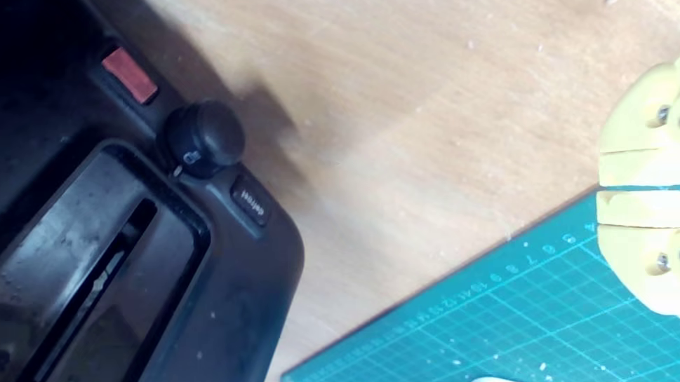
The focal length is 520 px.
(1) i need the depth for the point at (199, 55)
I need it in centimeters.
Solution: 30.4
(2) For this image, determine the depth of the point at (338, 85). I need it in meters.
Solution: 0.295
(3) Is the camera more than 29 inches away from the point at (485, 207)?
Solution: No.
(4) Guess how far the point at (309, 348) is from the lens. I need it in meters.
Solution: 0.498
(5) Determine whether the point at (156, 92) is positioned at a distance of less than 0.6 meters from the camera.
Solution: Yes.
